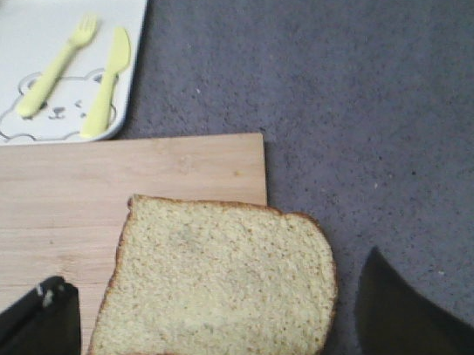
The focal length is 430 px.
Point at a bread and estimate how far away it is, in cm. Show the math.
Pixel: (215, 288)
Edges: (109, 281), (335, 298)
Size in pixels = √((335 − 109)² + (298 − 281)²) = 227 px
Physical size ≈ 14.2 cm
Distance = focal length × physical size ÷ size in pixels = 430 × 14.2 ÷ 227 = 26.9 cm
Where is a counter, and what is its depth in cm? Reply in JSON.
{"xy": [348, 101], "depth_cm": 38.6}
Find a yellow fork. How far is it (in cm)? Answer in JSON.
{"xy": [56, 65], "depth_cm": 43.8}
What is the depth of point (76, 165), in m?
0.356
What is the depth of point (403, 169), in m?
0.340
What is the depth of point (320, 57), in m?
0.422
